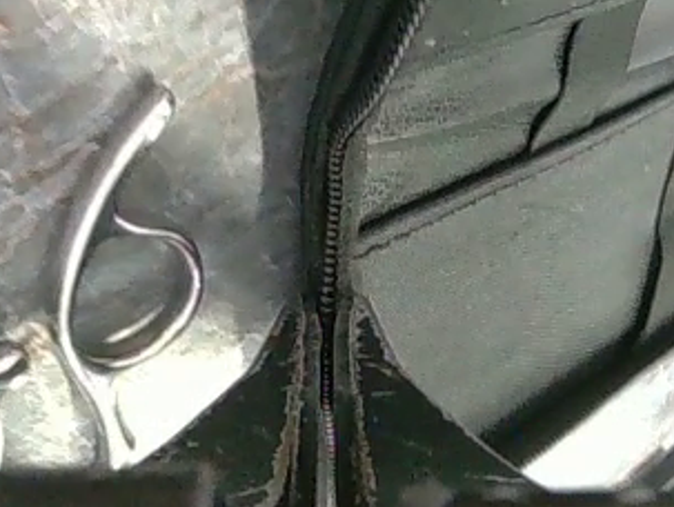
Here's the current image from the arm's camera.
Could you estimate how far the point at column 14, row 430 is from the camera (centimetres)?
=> Estimated at 13 cm.
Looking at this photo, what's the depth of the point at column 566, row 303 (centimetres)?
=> That's 20 cm.
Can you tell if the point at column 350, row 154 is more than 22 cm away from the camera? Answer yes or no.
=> no
